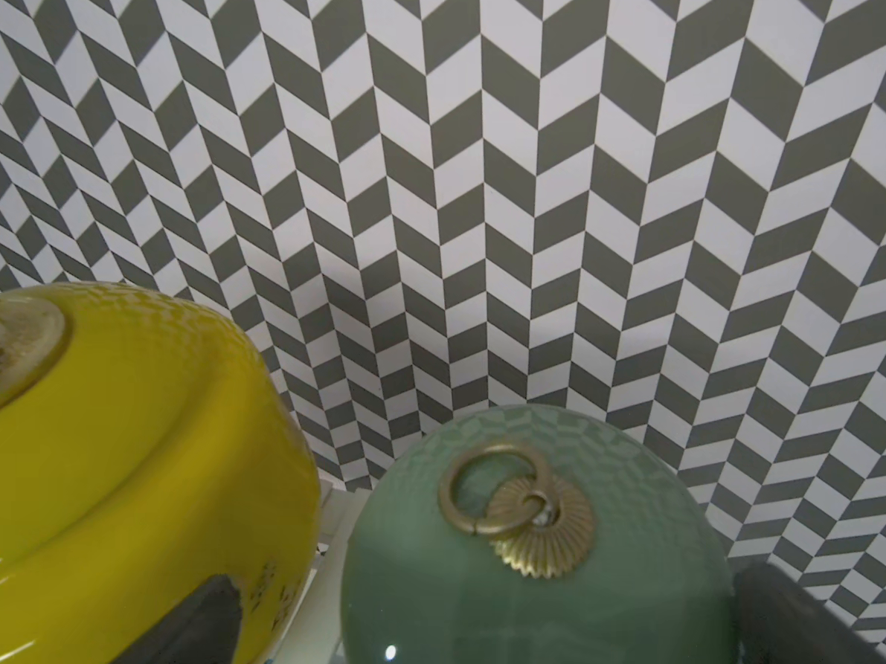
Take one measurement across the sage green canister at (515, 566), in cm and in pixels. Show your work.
Physical span ~ 7.1 cm
Endpoints: (344, 566), (727, 566)
Apparent span = 727 - 344 = 383 px
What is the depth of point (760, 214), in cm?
21.0
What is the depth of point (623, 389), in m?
0.278
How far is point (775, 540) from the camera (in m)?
0.319
